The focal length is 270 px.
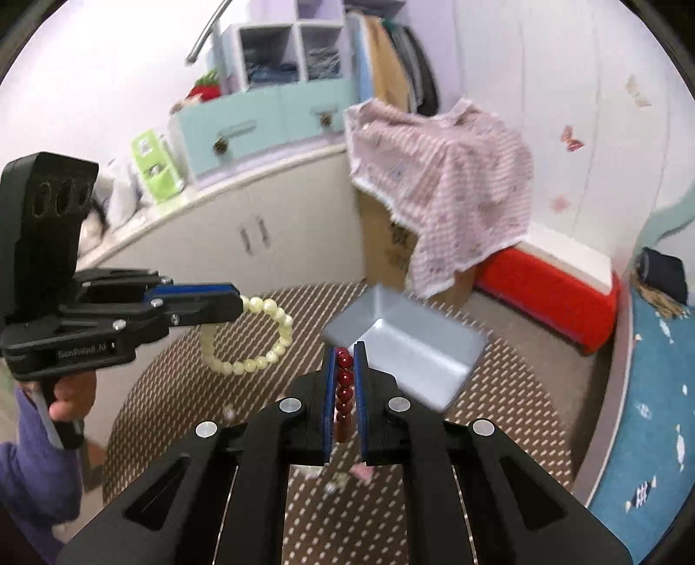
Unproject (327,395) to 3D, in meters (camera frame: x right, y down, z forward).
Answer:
(-0.005, 0.036, 0.087)

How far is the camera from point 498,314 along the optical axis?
1.200m

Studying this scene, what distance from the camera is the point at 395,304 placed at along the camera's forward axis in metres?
0.309

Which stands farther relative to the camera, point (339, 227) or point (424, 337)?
point (339, 227)

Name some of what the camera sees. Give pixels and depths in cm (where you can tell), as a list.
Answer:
- dark red bead bracelet (344, 391)
- open grey metal box (417, 343): 31.6 cm

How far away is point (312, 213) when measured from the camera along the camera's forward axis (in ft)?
3.308

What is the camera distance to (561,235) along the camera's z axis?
1008mm

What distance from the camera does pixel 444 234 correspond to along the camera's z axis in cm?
77.8

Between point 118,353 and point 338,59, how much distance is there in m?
1.304

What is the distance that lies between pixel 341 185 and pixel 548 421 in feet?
3.373

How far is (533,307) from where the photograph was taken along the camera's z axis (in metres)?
1.060

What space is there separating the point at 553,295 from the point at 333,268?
1039 millimetres

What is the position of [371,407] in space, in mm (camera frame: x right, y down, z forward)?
(9, 38, 81)

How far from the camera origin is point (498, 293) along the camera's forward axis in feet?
3.935

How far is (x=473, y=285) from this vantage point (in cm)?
131.8

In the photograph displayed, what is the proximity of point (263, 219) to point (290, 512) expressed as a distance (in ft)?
2.839

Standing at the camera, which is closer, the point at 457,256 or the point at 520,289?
the point at 457,256

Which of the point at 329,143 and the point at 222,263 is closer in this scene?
the point at 222,263
